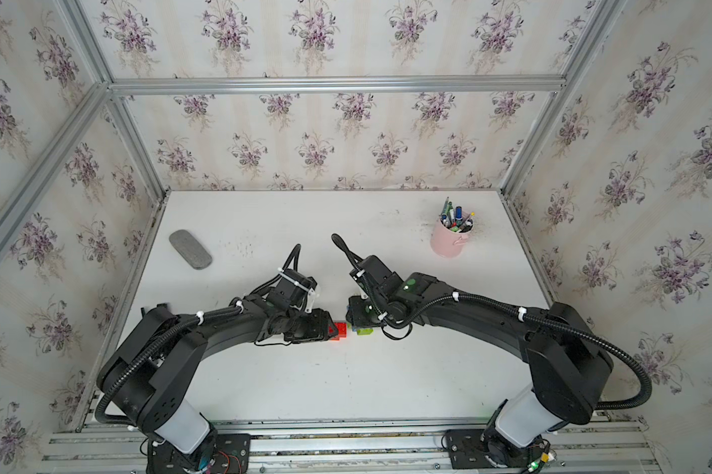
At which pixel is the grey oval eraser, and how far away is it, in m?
(188, 246), 1.040 m
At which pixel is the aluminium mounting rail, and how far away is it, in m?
(282, 449), 0.757 m
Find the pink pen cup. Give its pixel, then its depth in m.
(449, 232), 0.979 m
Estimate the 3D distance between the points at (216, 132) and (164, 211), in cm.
31.0
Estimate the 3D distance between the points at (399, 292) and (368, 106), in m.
0.616
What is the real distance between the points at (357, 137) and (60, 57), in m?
0.753
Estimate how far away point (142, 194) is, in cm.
116.8
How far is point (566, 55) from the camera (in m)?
0.932
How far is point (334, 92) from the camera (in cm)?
101.6
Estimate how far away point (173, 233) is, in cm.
107.9
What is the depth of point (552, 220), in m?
1.059
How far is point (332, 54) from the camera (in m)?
0.933
